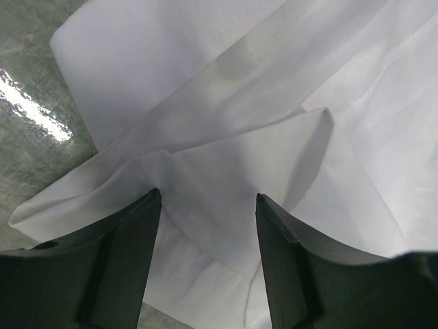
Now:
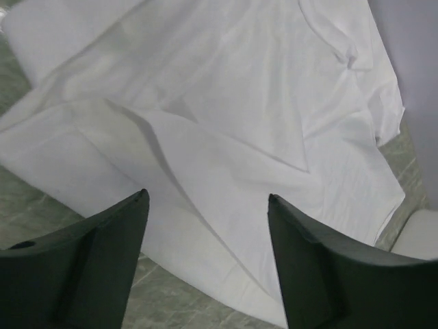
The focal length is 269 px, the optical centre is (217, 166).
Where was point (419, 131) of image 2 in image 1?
out of view
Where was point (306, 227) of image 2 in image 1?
on the gripper
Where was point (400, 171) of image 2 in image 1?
out of view
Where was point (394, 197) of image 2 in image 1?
out of view
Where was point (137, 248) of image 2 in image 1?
on the gripper
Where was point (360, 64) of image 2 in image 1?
out of view
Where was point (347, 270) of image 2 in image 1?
on the gripper
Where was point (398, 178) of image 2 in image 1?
out of view
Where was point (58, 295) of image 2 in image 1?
on the gripper
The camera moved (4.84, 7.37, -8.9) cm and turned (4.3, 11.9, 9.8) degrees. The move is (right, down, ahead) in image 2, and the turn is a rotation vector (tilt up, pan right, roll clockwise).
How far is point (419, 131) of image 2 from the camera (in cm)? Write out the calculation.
Match in image 1: out of view, so can't triangulate
Estimated depth: about 54.8 cm
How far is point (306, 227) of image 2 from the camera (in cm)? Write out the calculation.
Match in image 1: it moves with the camera, so can't triangulate
Estimated depth: about 9.6 cm
